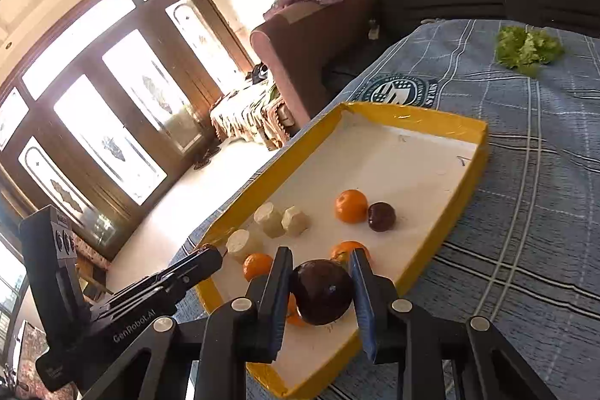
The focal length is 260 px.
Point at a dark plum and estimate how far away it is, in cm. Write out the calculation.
Pixel: (320, 286)
Edges: (295, 301), (351, 278)
Size in pixels = sqrt((351 - 295)**2 + (301 - 278)**2) = 61 px
Physical size ~ 2.5 cm
Depth = focal length * physical size / size in pixels = 260 * 2.5 / 61 = 10.7 cm
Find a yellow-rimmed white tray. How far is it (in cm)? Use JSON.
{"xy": [419, 161], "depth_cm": 28.8}
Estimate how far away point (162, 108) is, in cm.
252.5
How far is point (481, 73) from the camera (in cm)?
34.2
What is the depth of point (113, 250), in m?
2.431
